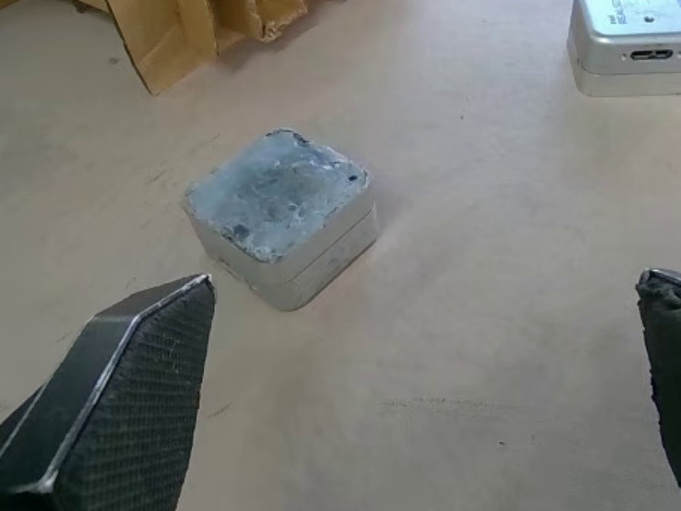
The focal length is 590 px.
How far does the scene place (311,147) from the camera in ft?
0.562

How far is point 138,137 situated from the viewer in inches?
8.76

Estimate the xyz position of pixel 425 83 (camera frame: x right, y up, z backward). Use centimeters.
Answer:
(3.2, 6.5, -21.9)

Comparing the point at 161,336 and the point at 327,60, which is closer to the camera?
the point at 161,336

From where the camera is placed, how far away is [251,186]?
0.165m

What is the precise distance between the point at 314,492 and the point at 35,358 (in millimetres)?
88

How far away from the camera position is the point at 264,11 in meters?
0.246

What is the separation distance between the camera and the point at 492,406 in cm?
13.6

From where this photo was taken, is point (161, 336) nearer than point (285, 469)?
Yes

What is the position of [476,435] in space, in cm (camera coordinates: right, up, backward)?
(3.1, -4.1, -13.2)

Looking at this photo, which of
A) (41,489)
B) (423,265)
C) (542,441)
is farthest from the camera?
(423,265)

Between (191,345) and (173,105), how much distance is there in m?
0.163

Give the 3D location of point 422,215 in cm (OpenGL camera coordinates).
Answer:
(2.5, 1.2, -17.8)

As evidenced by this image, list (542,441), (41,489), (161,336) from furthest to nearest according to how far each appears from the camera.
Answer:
(542,441)
(161,336)
(41,489)

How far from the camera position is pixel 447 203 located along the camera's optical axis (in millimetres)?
179

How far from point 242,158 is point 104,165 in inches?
2.75

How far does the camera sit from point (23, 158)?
0.734 ft

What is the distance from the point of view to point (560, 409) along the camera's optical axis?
0.432 feet

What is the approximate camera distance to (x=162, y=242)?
0.186m

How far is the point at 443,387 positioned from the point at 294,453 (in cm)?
3.8

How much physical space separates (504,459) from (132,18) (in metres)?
0.198

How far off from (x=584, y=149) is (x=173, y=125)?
14.7 centimetres

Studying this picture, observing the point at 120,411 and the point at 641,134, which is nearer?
the point at 120,411
